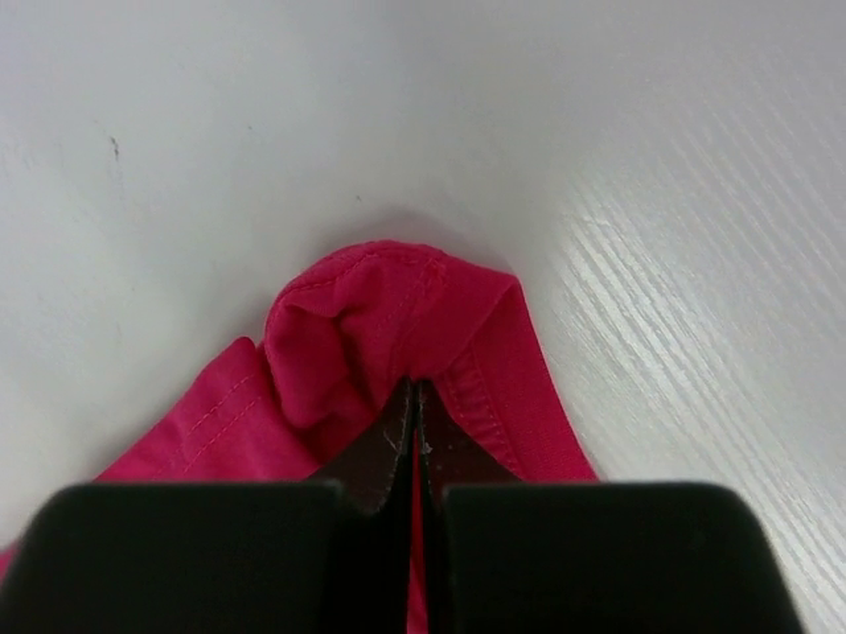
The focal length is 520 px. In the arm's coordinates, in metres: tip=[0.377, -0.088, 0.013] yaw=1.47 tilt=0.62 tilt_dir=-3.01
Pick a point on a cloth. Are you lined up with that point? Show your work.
Cloth: at (380, 313)
Spot straight below the gripper: (416, 383)
Gap right in the picture ≈ -0.008 m
Gap up in the picture ≈ 0.023 m
Picture right, in the arm's axes = (cos(yaw), sin(yaw)) = (cos(1.47), sin(1.47)) = (0.101, 0.995)
Picture up, in the arm's axes = (-sin(yaw), cos(yaw)) = (-0.995, 0.101)
Move = gap right × picture right + gap up × picture up = -0.008 × (0.101, 0.995) + 0.023 × (-0.995, 0.101) = (-0.024, -0.006) m
New position = tip + move = (0.377, -0.088) + (-0.024, -0.006) = (0.353, -0.094) m
Length of the move = √((-0.024)² + (-0.006)²) = 0.025 m
Lined up (within 0.02 m)? 0.025 ≥ 0.02, so no
